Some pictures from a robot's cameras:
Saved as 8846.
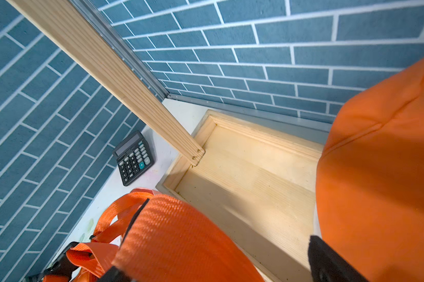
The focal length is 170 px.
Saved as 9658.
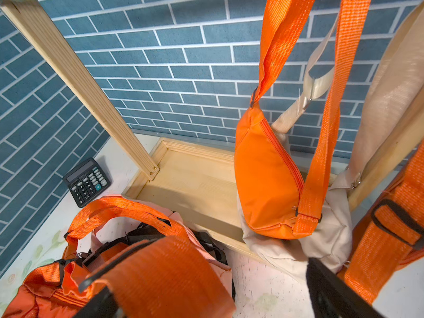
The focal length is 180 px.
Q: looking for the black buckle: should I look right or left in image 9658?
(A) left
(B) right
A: B
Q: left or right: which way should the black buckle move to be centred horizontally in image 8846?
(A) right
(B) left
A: A
